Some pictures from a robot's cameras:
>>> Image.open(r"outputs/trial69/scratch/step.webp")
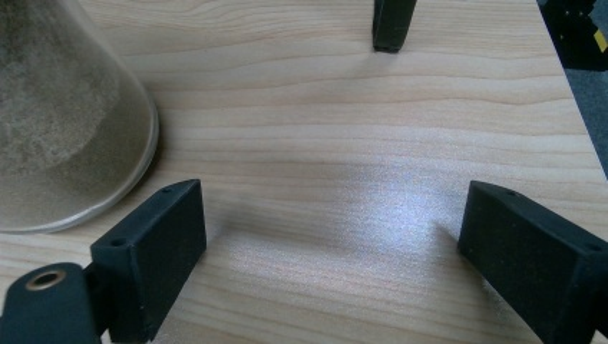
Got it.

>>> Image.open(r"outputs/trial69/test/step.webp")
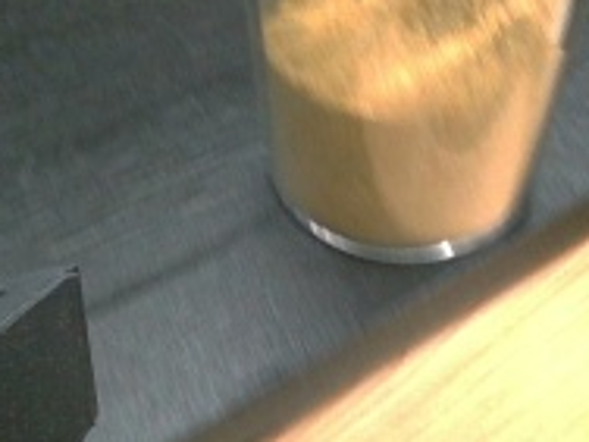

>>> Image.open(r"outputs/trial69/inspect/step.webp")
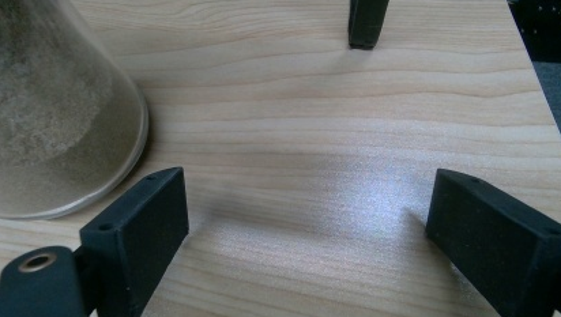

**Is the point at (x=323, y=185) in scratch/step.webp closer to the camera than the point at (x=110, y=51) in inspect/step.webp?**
yes

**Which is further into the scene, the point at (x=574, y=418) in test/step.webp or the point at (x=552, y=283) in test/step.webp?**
point at (x=552, y=283) in test/step.webp

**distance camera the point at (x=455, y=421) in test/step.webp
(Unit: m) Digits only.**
0.307

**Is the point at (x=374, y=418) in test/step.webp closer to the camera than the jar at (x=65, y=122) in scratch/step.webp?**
no

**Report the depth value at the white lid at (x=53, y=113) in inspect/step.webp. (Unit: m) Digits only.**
0.047

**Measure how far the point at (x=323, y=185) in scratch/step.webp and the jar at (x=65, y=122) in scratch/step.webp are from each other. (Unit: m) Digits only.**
0.044

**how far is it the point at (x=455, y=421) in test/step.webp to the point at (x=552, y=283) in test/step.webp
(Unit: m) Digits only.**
0.132

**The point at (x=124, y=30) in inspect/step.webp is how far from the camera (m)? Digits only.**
0.089

